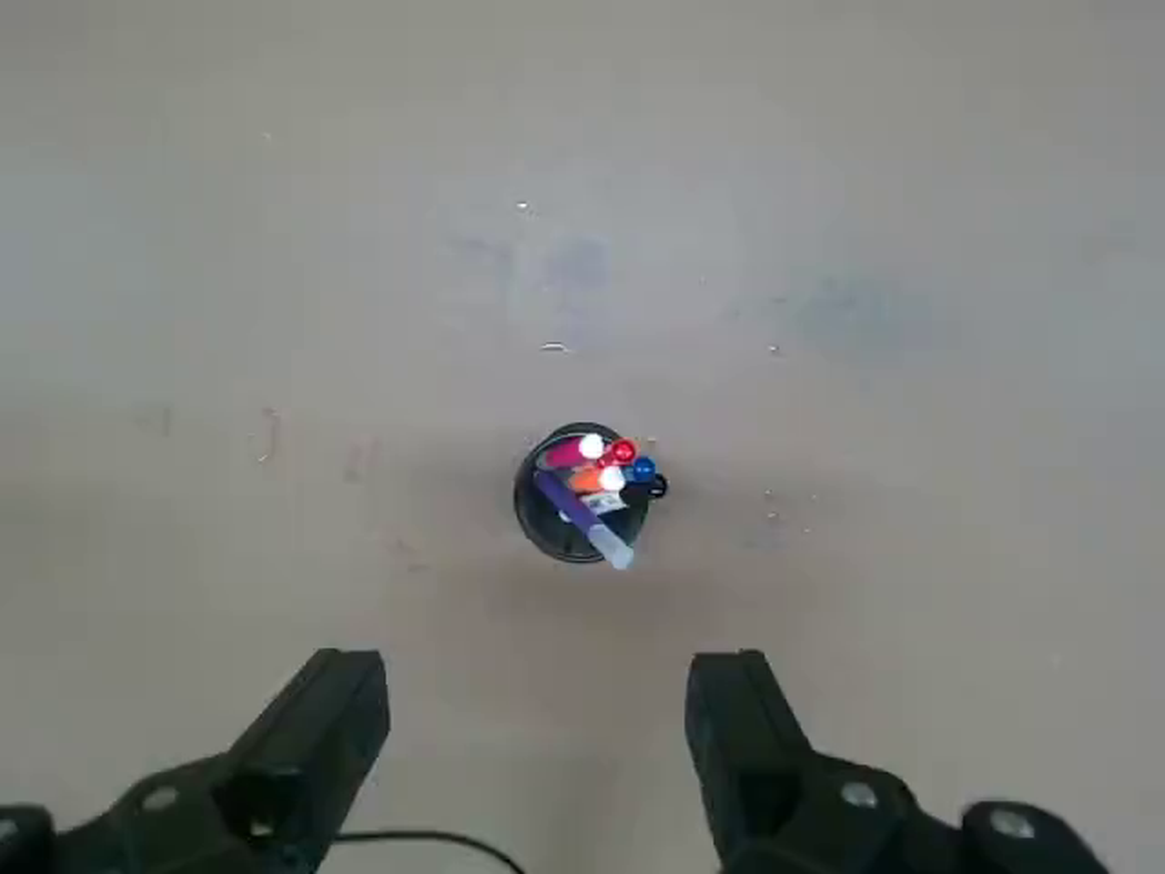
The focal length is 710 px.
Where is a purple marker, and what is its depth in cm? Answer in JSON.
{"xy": [552, 487], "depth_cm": 45.4}
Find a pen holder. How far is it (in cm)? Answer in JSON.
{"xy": [539, 519], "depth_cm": 47.0}
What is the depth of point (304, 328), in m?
0.551
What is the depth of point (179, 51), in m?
0.525
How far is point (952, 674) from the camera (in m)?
0.581
